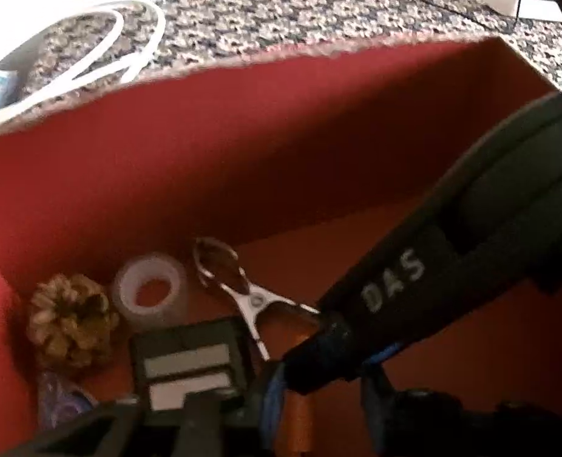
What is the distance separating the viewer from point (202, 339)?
0.22 metres

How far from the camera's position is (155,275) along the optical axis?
247mm

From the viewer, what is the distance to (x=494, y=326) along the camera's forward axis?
0.771 ft

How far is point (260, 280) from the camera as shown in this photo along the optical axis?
0.26m

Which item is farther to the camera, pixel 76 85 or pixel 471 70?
pixel 76 85

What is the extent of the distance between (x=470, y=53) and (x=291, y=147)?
106 millimetres

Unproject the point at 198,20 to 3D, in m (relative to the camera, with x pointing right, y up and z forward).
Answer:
(-0.095, 0.230, 0.458)

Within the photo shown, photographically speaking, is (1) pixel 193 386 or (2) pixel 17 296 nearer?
(1) pixel 193 386

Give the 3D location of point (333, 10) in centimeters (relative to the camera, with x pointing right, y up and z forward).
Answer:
(5.4, 24.9, 46.9)

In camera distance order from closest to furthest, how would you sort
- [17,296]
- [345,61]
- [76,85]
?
[345,61] → [17,296] → [76,85]

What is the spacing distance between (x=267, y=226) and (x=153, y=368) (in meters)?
0.11

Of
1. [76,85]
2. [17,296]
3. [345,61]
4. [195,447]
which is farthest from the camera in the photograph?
[76,85]

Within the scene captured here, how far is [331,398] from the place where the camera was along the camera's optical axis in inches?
8.24

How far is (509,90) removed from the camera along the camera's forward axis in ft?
0.67

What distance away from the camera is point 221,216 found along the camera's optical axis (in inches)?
9.80

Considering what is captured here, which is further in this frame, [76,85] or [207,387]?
[76,85]

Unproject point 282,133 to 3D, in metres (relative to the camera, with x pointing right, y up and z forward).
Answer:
(0.000, 0.047, 0.219)

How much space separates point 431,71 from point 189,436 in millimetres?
203

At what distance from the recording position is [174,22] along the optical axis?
1.502 feet

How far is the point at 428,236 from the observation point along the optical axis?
0.282 ft

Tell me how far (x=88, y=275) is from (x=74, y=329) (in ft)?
0.16

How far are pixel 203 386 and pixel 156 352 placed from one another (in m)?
0.03

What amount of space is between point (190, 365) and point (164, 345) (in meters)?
0.02
